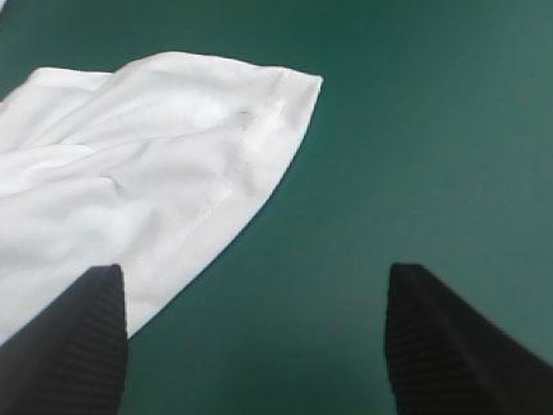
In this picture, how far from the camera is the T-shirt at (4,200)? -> 10 in
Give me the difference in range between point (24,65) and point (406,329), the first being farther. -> 7 in
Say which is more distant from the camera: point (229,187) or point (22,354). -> point (229,187)
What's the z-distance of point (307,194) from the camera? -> 11 in
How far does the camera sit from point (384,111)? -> 11 in
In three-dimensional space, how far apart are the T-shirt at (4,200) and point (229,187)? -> 4 in
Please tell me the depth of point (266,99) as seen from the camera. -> 11 in
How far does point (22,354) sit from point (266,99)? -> 8 in
